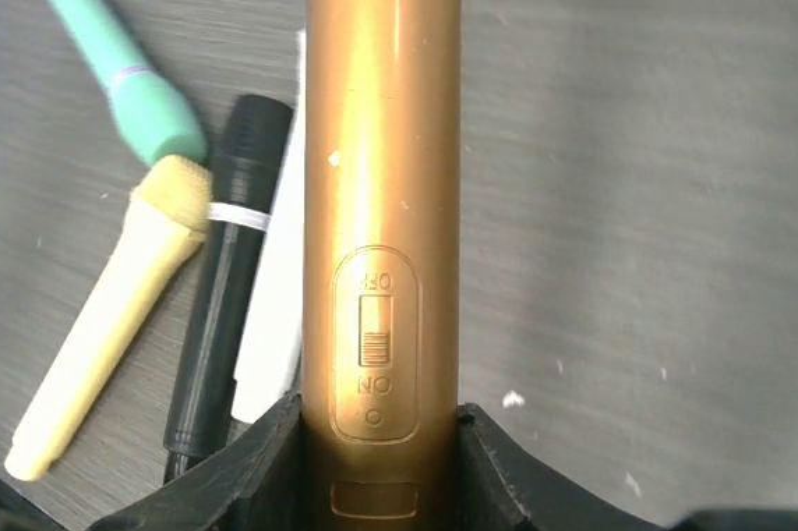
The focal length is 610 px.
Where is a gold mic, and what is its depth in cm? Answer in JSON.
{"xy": [380, 167], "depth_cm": 11.4}
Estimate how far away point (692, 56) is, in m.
0.274
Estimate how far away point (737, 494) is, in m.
0.247
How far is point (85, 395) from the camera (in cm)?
37.6
